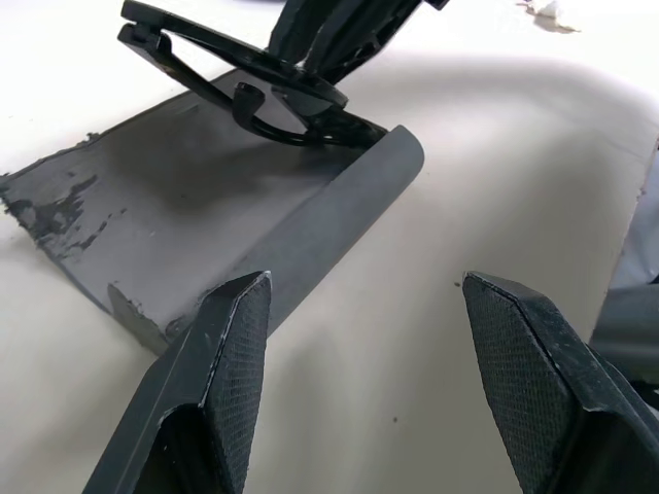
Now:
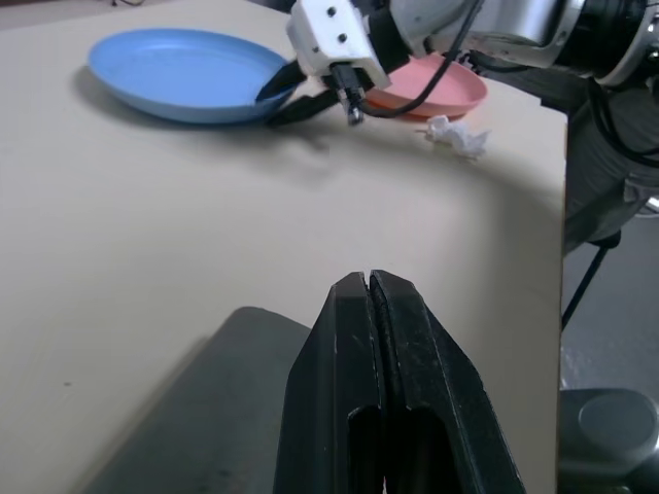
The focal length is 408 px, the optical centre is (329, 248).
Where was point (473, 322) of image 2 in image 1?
[547, 165]
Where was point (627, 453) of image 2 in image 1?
out of view
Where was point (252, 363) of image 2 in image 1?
[333, 169]
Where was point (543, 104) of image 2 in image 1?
out of view
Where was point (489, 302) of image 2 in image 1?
[568, 151]
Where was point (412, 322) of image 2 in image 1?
on the gripper
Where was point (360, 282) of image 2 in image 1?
on the gripper
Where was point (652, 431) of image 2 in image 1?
out of view
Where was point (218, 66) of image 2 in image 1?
out of view
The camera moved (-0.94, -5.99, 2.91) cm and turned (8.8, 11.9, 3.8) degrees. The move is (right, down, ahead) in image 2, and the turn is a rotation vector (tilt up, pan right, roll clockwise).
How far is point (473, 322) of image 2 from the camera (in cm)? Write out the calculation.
Same point in image 1: (547, 165)
Lens distortion: small
Corrected for the turn = (547, 165) rotated by (-8.8, -11.9, -3.8) degrees = (441, 223)
Disparity in y = 223 - 322 = -99 px
Pixels from centre = 223 - 248 = -25 px
Depth = (focal length × move down - pixels from centre × move ahead) / disparity = (408 × (-5.99) - (-25) × 2.91) / (-99) = (-2443.92 - (-72.75)) / (-99) = -2371.17 / (-99) = 24.0 cm
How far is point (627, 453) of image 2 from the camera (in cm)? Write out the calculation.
Same point in image 1: out of view, so can't triangulate
Estimated depth ≈ 33.0 cm
